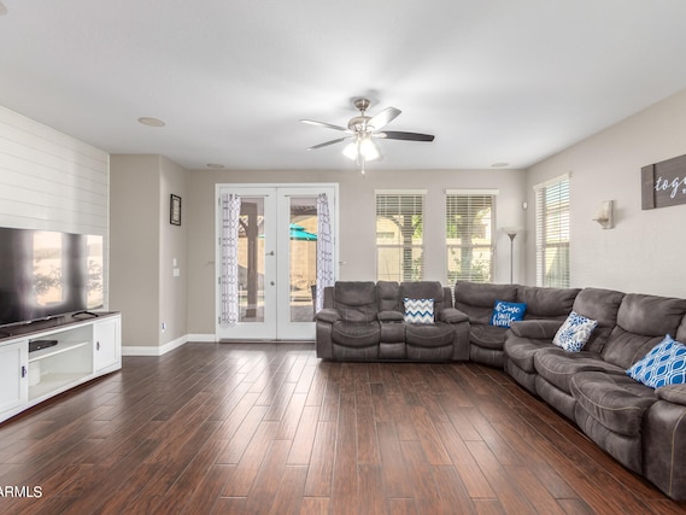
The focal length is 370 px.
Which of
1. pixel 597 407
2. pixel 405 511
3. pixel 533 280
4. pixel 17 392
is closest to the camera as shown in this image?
pixel 405 511

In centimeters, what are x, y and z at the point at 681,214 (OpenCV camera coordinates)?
(290, -37, 316)

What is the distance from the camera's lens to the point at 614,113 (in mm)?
3629

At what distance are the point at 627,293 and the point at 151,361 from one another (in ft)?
18.0

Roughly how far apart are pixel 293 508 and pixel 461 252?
15.5 ft

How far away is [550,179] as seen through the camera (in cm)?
516

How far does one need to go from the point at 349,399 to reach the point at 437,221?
11.3 feet

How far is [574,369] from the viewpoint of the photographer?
286 cm

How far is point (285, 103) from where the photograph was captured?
334 centimetres

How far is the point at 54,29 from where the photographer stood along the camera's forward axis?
230 centimetres

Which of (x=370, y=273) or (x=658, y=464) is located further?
(x=370, y=273)

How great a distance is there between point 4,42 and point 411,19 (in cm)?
264

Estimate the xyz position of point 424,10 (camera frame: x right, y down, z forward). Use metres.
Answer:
(0.47, -1.41, 2.10)

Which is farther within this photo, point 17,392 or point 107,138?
point 107,138

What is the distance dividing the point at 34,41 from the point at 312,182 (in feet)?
12.5

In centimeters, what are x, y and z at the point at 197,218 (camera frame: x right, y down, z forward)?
(-235, -62, 593)

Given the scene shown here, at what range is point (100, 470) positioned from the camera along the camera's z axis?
229cm

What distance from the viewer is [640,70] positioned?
277cm

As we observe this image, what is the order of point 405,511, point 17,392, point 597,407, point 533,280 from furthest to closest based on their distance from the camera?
point 533,280 → point 17,392 → point 597,407 → point 405,511

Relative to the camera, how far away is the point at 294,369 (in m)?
4.41

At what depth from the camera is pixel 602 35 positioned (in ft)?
7.63

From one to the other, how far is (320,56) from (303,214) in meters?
3.46

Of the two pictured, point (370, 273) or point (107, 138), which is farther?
point (370, 273)
